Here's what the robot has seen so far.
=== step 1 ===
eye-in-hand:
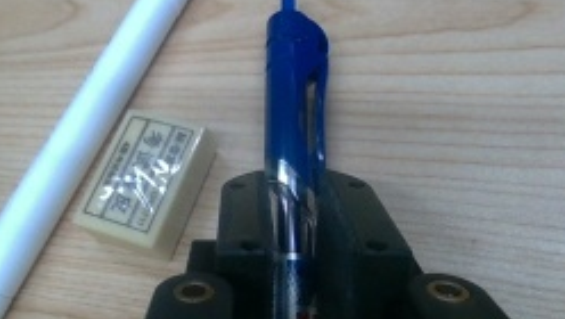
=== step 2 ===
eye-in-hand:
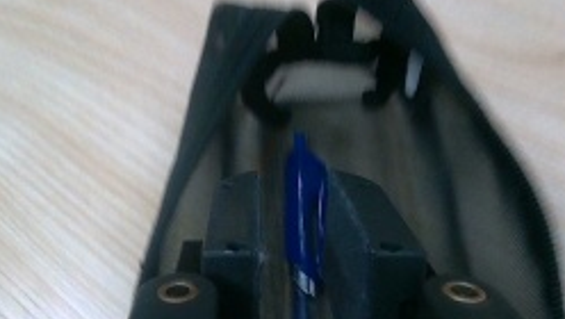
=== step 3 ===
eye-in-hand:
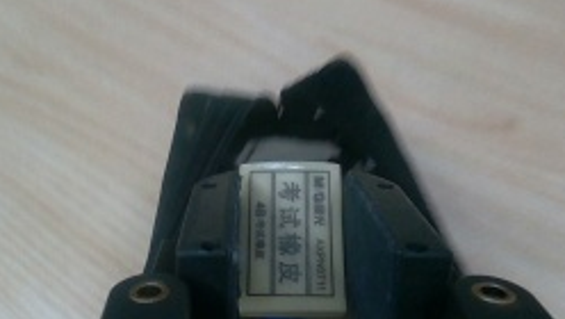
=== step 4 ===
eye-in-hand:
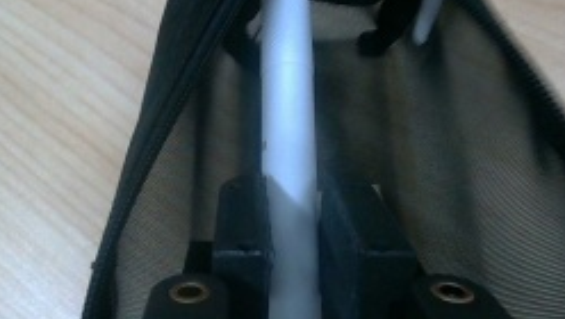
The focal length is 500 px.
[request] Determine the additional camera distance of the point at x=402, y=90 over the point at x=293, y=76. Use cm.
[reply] Around 4.2 centimetres, I think.
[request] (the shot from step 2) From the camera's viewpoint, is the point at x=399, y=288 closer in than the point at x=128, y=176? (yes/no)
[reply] Yes.
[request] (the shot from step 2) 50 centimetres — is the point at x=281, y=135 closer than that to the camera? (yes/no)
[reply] Yes.
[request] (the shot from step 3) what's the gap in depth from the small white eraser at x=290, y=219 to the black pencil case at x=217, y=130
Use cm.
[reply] By about 5.9 centimetres.
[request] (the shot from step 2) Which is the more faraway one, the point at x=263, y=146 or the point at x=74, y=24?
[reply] The point at x=74, y=24, I'd say.
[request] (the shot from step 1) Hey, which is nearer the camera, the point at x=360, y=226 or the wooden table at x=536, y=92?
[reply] The closer one is the point at x=360, y=226.
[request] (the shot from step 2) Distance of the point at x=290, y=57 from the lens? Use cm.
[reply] That's 18.3 centimetres.
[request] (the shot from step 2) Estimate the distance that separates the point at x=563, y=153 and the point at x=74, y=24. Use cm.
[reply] Close to 23.2 centimetres.
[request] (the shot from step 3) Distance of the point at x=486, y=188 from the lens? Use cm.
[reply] Its depth is about 20.6 centimetres.
